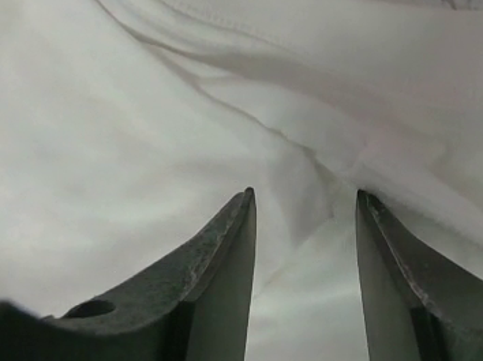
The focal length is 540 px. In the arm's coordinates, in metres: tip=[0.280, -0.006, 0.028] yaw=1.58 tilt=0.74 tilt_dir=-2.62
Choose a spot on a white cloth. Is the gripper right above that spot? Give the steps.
White cloth: pixel (90, 79)
Spot straight below the gripper: (316, 196)
Gap right in the image ≈ -0.076 m
Gap up in the image ≈ 0.032 m
Image right, in the arm's axes = (cos(yaw), sin(yaw)) = (cos(1.58), sin(1.58)) = (-0.009, 1.000)
Image up, in the arm's axes = (-sin(yaw), cos(yaw)) = (-1.000, -0.009)
Move = gap right * image right + gap up * image up = -0.076 * (-0.009, 1.000) + 0.032 * (-1.000, -0.009) = (-0.031, -0.076) m
Goal = tip + move = (0.280, -0.006) + (-0.031, -0.076) = (0.249, -0.082) m
Length of the move = sqrt((-0.031)^2 + (-0.076)^2) = 0.082 m
Lined up (within 0.02 m)? 0.082 >= 0.02, so no
